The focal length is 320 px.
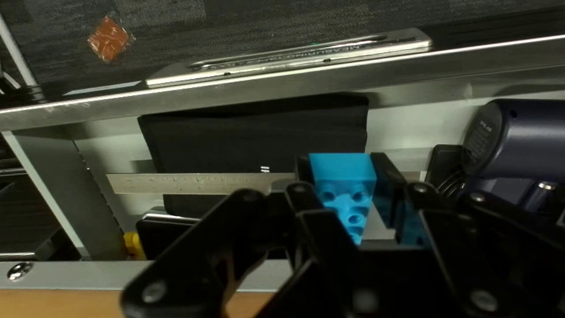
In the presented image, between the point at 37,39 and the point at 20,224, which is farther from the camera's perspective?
the point at 37,39

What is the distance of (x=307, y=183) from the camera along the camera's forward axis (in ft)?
0.425

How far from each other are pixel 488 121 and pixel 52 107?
12.91 inches

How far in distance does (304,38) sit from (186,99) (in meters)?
0.902

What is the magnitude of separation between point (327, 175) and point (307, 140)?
13.8cm

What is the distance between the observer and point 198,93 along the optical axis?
217mm

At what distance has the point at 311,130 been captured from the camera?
27.9 cm

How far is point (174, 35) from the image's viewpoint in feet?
3.546

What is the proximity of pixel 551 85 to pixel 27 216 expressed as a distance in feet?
1.870

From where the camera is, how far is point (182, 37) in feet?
3.541

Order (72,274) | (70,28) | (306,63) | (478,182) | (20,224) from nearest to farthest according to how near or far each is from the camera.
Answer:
1. (306,63)
2. (478,182)
3. (72,274)
4. (20,224)
5. (70,28)

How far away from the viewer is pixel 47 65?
3.906ft

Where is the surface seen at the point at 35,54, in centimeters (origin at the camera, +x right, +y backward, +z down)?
(-89.8, -117.4, -38.4)

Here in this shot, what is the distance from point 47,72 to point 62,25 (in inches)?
8.12

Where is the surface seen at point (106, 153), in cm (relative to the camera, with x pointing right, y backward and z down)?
(-19.8, -36.2, -0.7)

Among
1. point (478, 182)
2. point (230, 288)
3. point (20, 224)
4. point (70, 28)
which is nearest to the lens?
point (230, 288)

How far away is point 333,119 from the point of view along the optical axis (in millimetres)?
270

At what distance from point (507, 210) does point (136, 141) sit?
336mm

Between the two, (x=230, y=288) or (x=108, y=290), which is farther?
(x=108, y=290)

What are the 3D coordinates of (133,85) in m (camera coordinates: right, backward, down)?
(-0.111, -0.239, -0.055)

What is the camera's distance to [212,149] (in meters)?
0.303

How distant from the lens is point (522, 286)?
3.96 inches

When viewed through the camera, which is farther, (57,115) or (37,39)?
(37,39)
